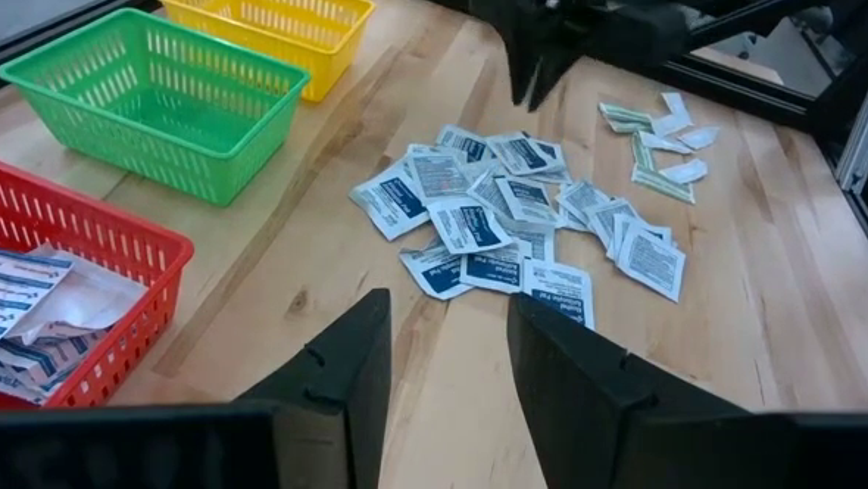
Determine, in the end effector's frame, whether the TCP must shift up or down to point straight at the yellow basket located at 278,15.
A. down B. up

B.

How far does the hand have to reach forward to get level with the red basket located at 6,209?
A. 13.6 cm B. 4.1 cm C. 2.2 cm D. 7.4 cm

A.

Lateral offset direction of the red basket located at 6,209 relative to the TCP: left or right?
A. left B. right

A.

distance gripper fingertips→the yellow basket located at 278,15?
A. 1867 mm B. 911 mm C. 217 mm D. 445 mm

D.

